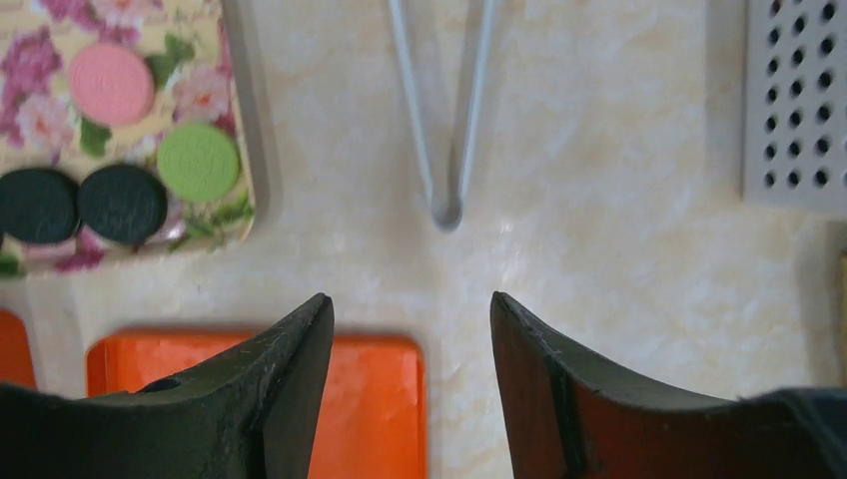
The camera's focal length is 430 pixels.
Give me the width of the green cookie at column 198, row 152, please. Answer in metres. 0.046
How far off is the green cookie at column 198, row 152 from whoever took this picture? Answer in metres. 0.240
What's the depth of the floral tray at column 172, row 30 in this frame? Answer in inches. 9.4
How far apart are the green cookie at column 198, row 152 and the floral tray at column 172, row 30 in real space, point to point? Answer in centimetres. 7.0
